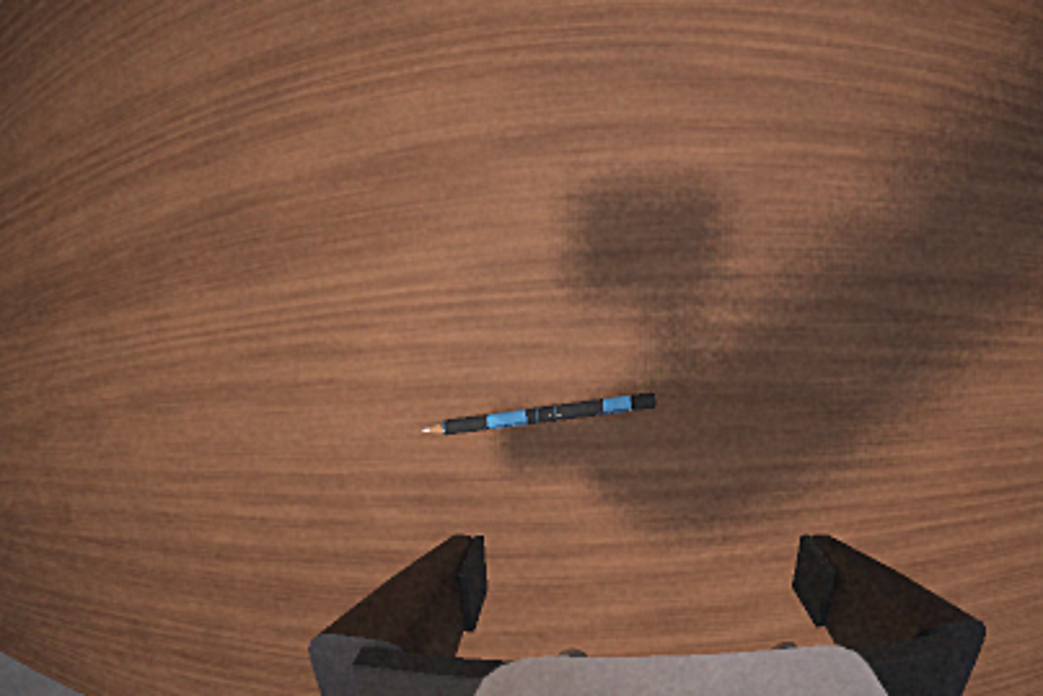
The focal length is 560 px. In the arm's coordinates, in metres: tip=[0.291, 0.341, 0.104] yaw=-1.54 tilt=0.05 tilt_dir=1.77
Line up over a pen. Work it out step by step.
Pen: at (544, 415)
Going straight down, the gripper lands at: (634, 431)
Error right in the picture ≈ -0.042 m
Error up in the picture ≈ 0.009 m
Picture right, in the arm's axes = (cos(yaw), sin(yaw)) = (cos(-1.54), sin(-1.54)) = (0.031, -1.000)
Picture up, in the arm's axes = (-sin(yaw), cos(yaw)) = (1.000, 0.031)
Move = error right × picture right + error up × picture up = -0.042 × (0.031, -1.000) + 0.009 × (1.000, 0.031) = (0.008, 0.042) m
Target = tip + move = (0.291, 0.341) + (0.008, 0.042) = (0.299, 0.383) m
Length of the move = √(0.008² + 0.042²) = 0.043 m
Lined up already (within 0.02 m)? 0.043 ≥ 0.02, so no
